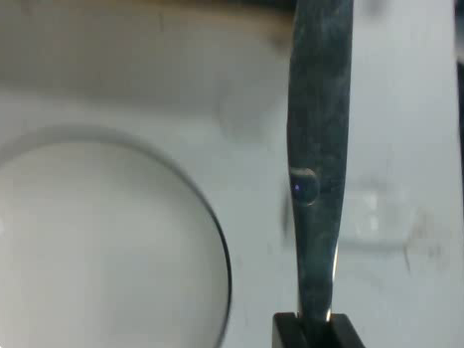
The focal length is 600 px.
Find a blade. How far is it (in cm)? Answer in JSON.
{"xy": [318, 149], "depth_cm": 16.3}
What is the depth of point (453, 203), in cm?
38.5
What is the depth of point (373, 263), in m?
0.38
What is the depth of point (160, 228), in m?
0.38
